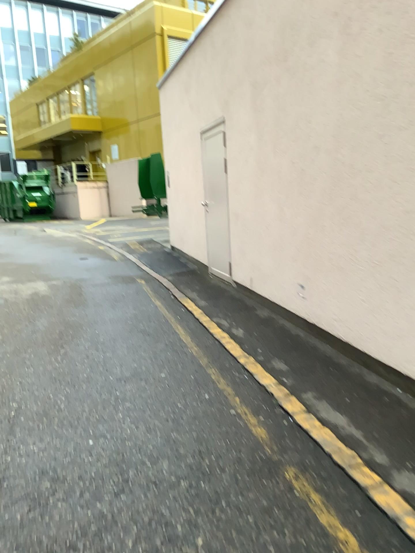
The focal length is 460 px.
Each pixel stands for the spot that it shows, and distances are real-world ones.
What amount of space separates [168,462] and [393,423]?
1.29 m

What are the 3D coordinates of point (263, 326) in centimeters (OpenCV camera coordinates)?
(56, 55, 452)

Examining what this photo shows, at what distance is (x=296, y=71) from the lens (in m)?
3.78

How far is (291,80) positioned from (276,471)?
3.07 metres

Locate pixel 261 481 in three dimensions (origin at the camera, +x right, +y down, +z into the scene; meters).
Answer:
(0.26, 1.00, 2.18)

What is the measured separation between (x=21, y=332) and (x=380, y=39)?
3.83m

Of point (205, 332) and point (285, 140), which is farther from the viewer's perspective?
point (205, 332)

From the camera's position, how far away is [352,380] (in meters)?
3.16

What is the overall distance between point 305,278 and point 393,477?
2.09 meters

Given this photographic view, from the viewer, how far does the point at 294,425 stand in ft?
8.85

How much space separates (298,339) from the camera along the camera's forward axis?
13.4ft

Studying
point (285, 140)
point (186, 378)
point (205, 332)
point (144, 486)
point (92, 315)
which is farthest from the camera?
point (92, 315)

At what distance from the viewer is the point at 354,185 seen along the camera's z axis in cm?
317

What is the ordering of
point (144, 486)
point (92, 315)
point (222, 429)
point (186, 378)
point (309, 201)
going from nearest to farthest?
point (144, 486), point (222, 429), point (186, 378), point (309, 201), point (92, 315)

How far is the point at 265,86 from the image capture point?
436 centimetres

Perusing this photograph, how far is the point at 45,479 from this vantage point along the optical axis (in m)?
2.23

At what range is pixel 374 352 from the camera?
315 centimetres

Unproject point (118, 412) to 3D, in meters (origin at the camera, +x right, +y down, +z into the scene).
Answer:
(-0.55, 0.90, 2.91)

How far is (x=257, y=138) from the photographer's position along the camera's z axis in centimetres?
470

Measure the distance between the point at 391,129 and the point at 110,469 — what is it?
8.11 ft

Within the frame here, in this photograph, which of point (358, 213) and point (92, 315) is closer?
point (358, 213)

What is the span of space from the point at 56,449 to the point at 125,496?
1.98 feet

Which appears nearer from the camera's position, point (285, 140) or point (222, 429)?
point (222, 429)
